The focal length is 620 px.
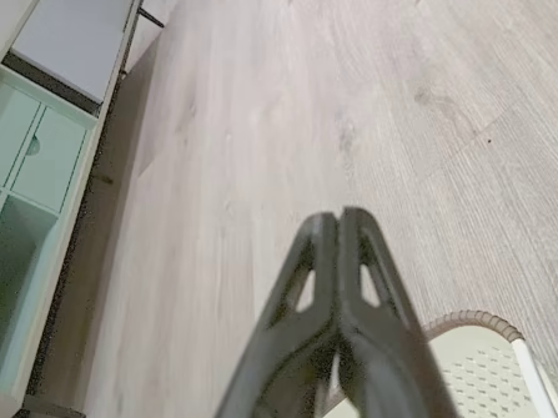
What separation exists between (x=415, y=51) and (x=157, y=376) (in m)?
0.779

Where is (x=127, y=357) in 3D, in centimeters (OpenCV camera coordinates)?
(-32.2, 31.9, 143.7)

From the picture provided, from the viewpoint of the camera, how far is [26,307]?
1556 millimetres

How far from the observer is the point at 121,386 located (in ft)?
4.579

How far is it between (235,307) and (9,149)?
96.6 centimetres

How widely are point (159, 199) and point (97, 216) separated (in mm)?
536

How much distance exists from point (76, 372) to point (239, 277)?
0.701 m

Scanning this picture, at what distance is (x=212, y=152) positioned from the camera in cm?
160.0

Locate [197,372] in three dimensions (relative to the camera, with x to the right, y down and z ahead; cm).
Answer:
(-13.7, 28.2, 114.5)

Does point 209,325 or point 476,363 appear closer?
point 476,363

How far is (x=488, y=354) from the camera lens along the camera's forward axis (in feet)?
1.713

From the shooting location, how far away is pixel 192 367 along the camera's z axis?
3.841 feet

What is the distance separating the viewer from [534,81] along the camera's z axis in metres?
0.760

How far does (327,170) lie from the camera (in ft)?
3.573

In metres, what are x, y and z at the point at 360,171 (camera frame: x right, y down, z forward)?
(0.132, -0.059, 1.001)

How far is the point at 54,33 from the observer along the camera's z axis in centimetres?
222.0

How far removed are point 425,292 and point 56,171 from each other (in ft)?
4.460

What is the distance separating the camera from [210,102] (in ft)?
5.948

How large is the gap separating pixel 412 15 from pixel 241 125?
57.4cm
